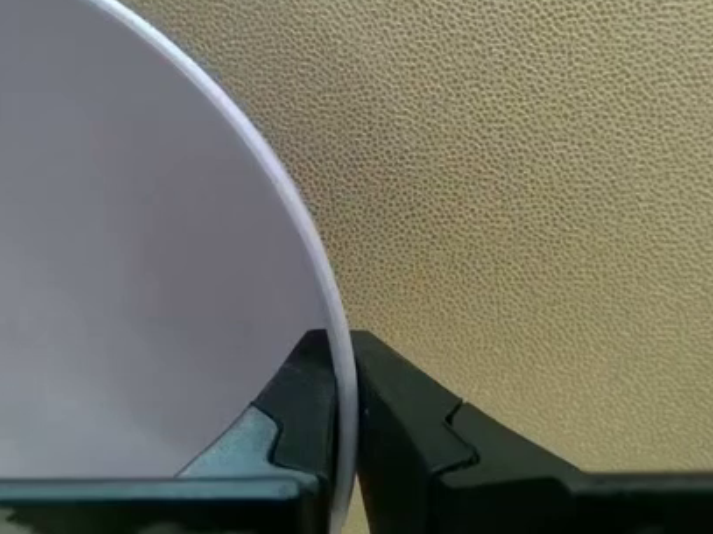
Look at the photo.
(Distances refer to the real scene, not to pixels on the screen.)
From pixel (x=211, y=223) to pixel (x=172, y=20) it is 2.9 inches.
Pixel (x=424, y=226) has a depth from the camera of 6.1 inches.
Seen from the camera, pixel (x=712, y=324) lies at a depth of 6.2 inches.
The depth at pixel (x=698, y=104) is 5.8 inches.
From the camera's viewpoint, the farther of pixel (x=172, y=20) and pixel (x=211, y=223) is pixel (x=172, y=20).
